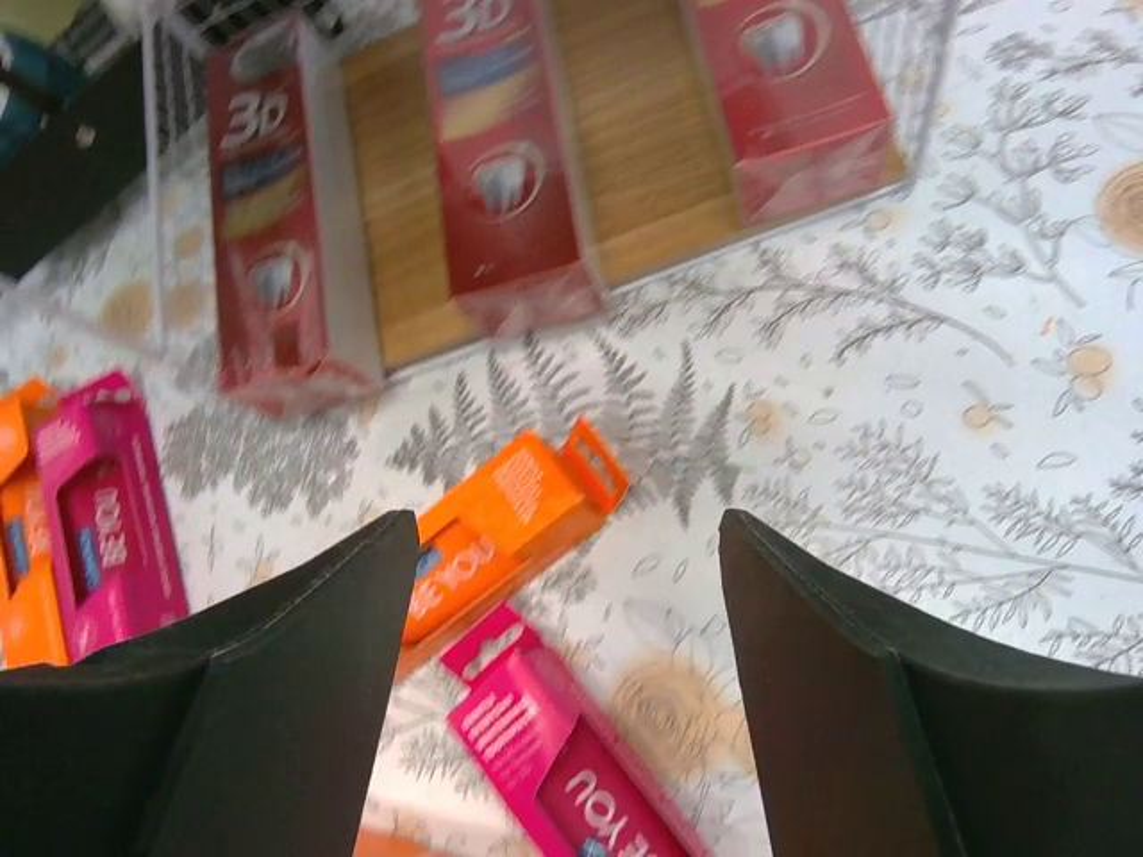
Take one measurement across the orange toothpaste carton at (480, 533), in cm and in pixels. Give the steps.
Actual span ≈ 4.8 cm
Opposite edges: (449, 492), (521, 586)
Span in pixels = √((521 - 449)² + (586 - 492)²) = 118 px
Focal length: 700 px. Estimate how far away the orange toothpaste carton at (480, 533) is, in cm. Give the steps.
Depth = focal length × actual span / span in pixels = 700 × 4.8 / 118 = 28.5 cm
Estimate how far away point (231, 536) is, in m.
0.34
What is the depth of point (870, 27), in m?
0.31
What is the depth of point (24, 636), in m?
0.32
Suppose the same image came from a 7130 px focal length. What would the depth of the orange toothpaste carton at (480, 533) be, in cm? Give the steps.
Depth = focal length × actual span / span in pixels = 7130 × 4.8 / 118 = 290.0 cm
